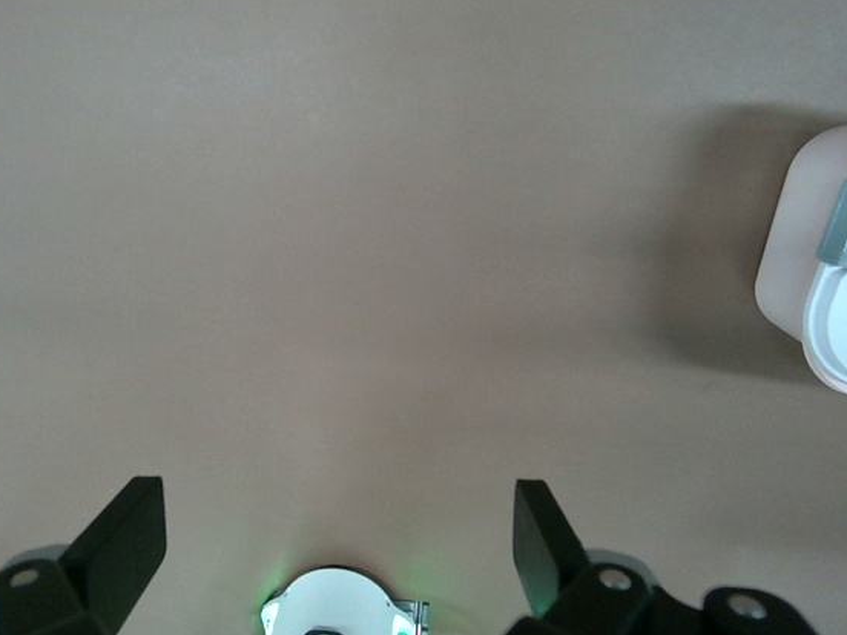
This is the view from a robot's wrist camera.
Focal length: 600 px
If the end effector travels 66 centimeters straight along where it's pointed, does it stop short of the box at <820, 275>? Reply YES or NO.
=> NO.
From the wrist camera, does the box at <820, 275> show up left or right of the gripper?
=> It's right for the box at <820, 275>.
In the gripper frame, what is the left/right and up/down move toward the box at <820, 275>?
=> It's 34.2 centimeters to the right and 4.7 centimeters up in the gripper's frame.
